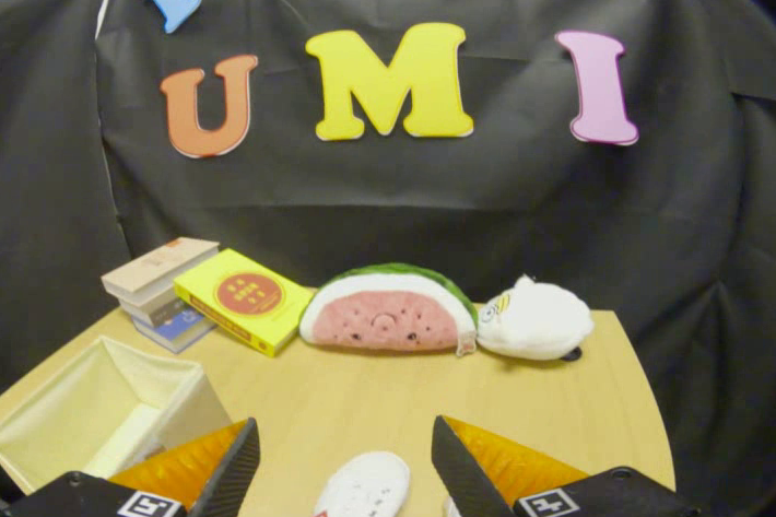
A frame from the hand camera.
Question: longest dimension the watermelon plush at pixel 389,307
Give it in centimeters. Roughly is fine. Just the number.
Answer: 28

